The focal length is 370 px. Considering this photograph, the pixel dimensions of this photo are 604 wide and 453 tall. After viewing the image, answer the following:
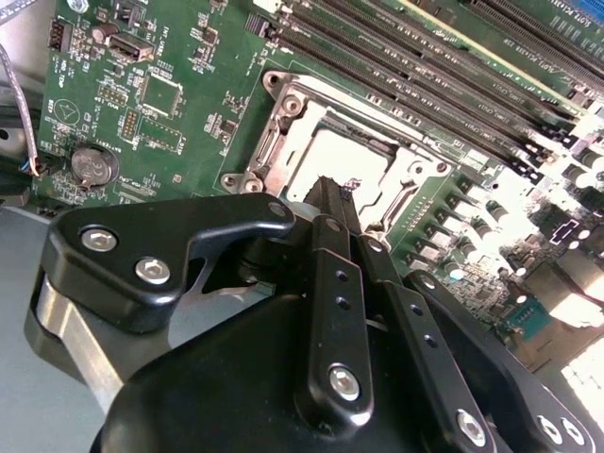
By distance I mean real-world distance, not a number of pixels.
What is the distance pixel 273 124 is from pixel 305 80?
0.080 feet

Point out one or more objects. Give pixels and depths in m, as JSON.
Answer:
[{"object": "cover", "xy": [284, 142], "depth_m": 0.178}, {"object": "cpu", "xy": [342, 159], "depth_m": 0.181}]

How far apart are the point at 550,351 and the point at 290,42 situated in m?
0.225

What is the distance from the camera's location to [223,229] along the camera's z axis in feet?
0.307

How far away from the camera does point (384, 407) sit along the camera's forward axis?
0.233 ft

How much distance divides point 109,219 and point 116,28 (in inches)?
4.71

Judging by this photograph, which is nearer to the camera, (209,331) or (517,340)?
(209,331)

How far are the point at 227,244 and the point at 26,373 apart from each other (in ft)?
0.356

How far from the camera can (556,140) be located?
169 millimetres

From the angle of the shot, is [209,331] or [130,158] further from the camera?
[130,158]

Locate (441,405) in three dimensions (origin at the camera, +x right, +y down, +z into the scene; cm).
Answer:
(2.6, 3.3, 6.7)

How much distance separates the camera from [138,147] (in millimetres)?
189

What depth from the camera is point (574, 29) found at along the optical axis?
0.159m

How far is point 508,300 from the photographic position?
0.772 feet

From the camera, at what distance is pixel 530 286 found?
22.0cm

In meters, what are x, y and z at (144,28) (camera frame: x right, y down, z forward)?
(-0.068, -0.086, 0.162)

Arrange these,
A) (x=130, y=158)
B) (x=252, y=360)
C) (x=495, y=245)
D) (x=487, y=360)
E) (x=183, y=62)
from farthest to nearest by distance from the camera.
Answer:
1. (x=495, y=245)
2. (x=130, y=158)
3. (x=183, y=62)
4. (x=487, y=360)
5. (x=252, y=360)

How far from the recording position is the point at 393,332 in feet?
0.288
